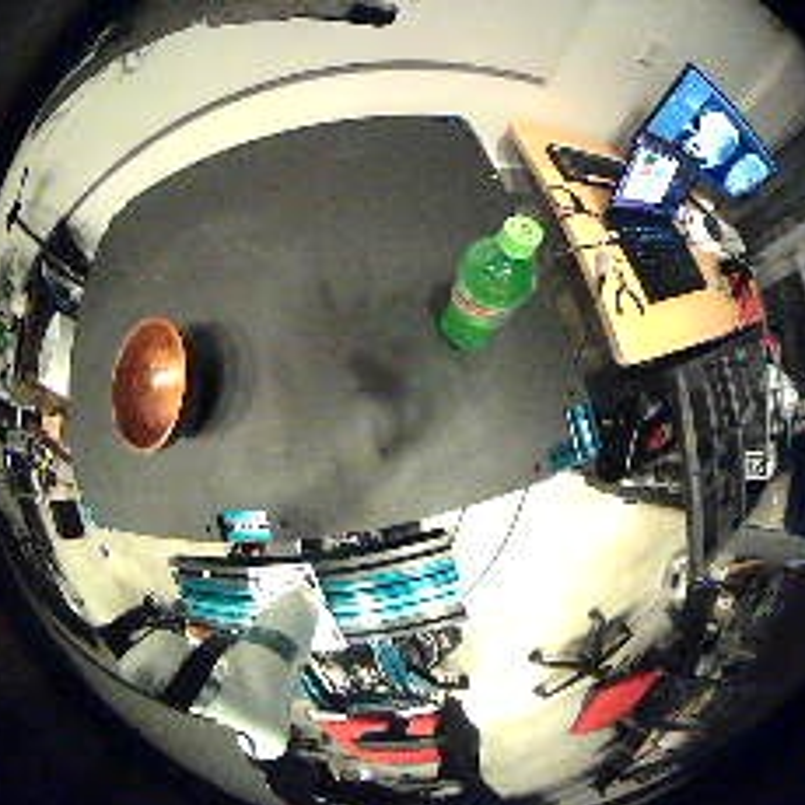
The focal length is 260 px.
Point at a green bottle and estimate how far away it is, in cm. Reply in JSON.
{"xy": [495, 281], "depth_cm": 21.3}
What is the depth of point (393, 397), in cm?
35.3
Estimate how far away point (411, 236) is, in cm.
42.7
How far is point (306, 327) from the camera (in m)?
0.362
